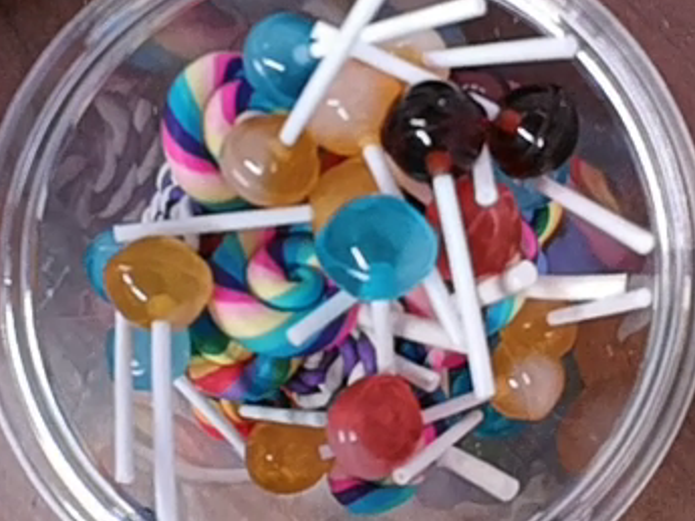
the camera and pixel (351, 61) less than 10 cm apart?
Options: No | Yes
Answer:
Yes
